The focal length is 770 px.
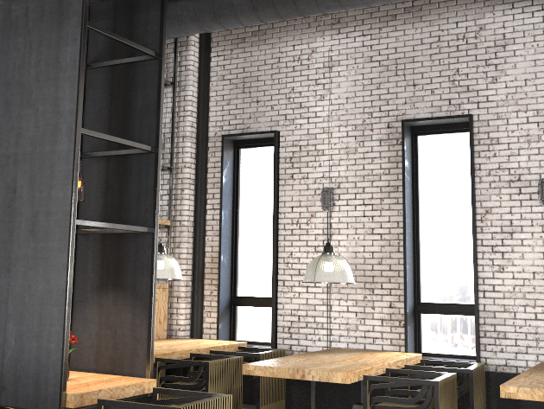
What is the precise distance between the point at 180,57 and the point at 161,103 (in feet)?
14.1

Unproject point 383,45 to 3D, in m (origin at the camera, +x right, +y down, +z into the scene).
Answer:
(1.34, -1.91, 9.12)

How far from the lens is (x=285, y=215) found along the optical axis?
9.51 m

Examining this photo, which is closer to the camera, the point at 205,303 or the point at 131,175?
the point at 131,175

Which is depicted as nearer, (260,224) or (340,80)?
(340,80)

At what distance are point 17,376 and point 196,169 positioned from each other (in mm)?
5234

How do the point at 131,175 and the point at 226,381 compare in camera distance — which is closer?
the point at 131,175

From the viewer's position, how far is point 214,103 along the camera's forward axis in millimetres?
10140

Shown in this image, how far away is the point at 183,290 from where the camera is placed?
9.76 m

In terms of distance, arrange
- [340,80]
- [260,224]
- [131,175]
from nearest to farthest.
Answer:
1. [131,175]
2. [340,80]
3. [260,224]

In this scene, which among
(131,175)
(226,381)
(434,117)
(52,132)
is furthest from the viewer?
(434,117)

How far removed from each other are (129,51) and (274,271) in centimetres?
401

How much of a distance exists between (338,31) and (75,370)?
533 centimetres

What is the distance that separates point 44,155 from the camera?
17.1 feet

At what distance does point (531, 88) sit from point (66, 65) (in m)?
5.26

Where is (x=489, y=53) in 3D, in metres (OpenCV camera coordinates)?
(2.43, -1.69, 8.55)

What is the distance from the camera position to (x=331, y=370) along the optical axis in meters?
6.59

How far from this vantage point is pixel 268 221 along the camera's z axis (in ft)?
32.6

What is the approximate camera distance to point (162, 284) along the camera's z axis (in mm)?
9556

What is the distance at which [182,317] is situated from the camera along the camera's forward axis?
9724 mm

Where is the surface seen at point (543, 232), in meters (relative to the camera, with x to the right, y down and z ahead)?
(2.83, 0.28, 8.14)

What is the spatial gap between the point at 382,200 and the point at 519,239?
157 cm

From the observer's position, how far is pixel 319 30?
9.54 m
